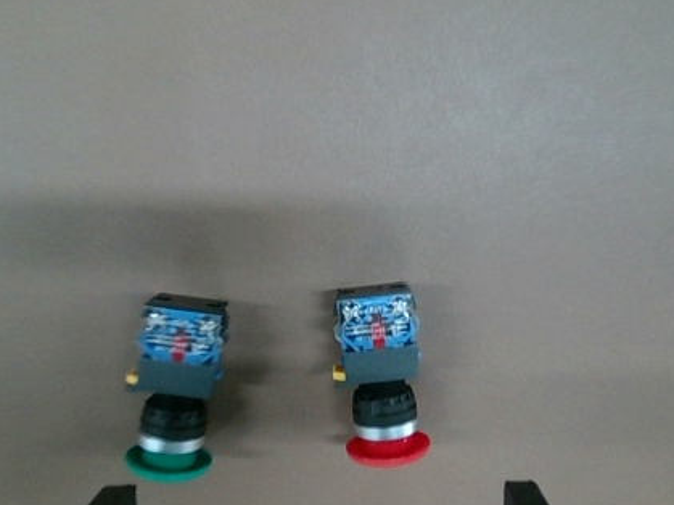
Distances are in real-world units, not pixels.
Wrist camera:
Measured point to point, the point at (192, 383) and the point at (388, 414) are 86 mm apart.
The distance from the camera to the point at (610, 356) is 293 mm.
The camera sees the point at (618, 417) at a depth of 297 mm.
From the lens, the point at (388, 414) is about 268 mm away.
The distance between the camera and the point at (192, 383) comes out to 272 mm.
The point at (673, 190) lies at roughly 281 mm from the camera.
